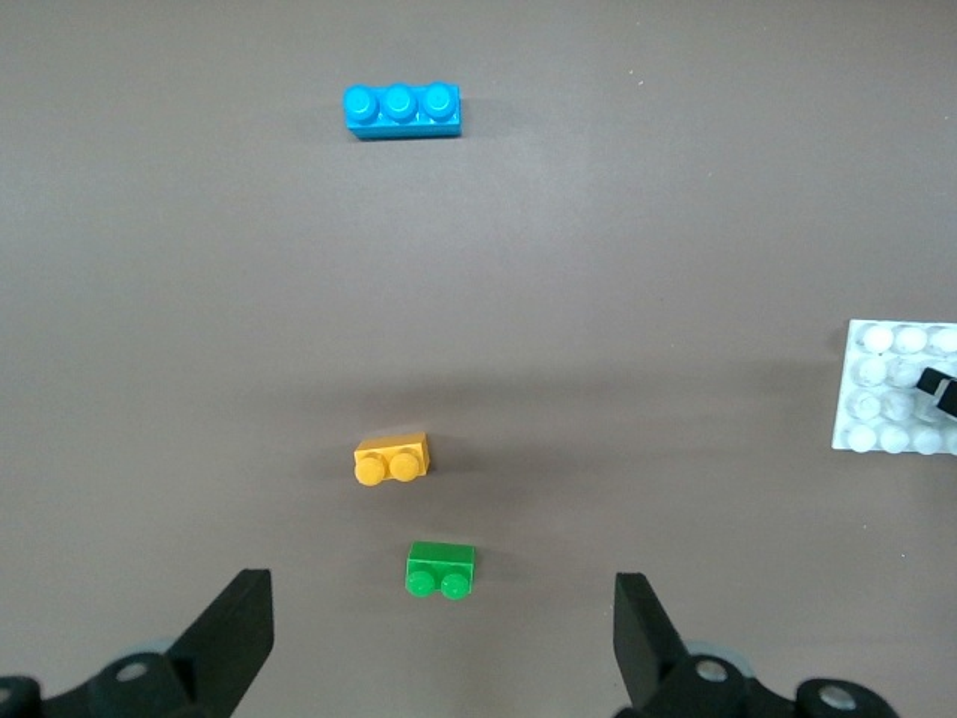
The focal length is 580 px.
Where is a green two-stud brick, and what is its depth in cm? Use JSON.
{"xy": [441, 567], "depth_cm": 54.1}
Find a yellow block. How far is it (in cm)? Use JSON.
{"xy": [392, 459], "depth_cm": 52.1}
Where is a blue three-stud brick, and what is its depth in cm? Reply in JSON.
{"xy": [401, 109], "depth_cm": 45.5}
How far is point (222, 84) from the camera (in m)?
0.50
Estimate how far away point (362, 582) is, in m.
0.59
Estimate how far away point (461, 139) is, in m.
0.51
